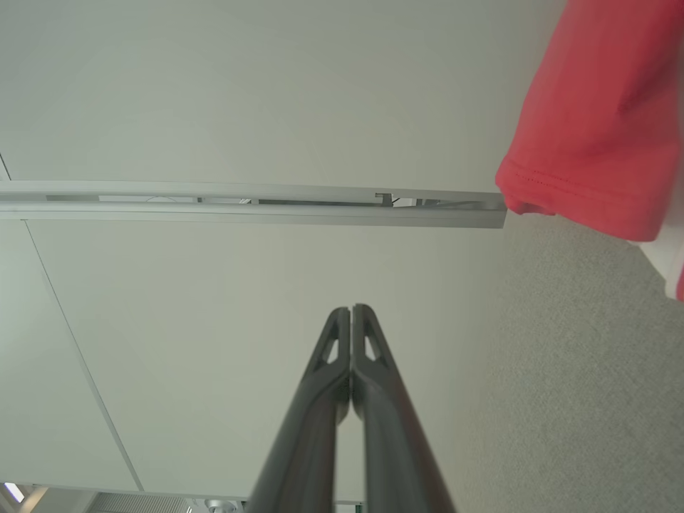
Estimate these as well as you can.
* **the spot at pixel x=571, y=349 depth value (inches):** 9
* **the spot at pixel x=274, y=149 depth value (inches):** 28
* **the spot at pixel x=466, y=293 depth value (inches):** 30
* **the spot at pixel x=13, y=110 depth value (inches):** 28
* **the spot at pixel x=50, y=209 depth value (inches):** 32
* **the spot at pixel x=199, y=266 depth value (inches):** 33
